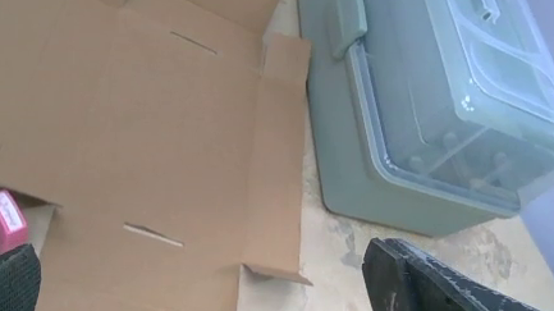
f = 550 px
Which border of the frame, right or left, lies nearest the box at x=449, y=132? right
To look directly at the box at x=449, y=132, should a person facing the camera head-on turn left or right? left
